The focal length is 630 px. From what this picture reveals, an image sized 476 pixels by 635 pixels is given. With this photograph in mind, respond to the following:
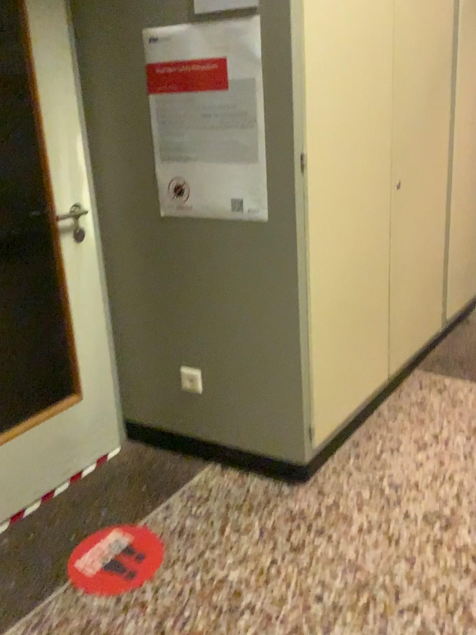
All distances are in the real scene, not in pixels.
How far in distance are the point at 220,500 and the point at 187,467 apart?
245mm

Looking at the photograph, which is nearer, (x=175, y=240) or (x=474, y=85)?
(x=175, y=240)

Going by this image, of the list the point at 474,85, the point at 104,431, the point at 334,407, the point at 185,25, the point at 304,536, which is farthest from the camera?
the point at 474,85

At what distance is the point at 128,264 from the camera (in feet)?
7.63

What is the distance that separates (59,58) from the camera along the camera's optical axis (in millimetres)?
2036

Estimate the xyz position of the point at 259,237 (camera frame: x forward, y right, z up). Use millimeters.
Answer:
(2003, 69, 253)

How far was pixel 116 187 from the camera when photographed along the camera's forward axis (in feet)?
7.33

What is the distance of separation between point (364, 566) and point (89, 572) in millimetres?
821

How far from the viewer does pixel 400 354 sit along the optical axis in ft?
9.25

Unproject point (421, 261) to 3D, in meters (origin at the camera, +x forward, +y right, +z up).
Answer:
(2.82, 0.82, 0.25)

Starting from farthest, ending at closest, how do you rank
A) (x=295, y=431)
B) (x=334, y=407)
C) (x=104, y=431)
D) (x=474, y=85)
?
(x=474, y=85) → (x=104, y=431) → (x=334, y=407) → (x=295, y=431)

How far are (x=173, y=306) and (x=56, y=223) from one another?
498 millimetres

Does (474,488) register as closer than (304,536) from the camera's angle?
No

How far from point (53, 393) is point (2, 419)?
10.4 inches

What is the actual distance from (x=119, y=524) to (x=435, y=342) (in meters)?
1.98

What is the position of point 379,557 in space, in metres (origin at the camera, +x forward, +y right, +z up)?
(1.95, 0.42, -0.72)

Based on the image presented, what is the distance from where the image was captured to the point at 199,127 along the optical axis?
77.6 inches

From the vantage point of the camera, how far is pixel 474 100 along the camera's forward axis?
3184 millimetres

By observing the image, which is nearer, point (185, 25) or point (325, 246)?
point (185, 25)

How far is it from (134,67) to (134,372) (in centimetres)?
113

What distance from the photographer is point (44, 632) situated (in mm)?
1760

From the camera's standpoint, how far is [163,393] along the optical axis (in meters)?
2.44

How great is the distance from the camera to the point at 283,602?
1811 millimetres
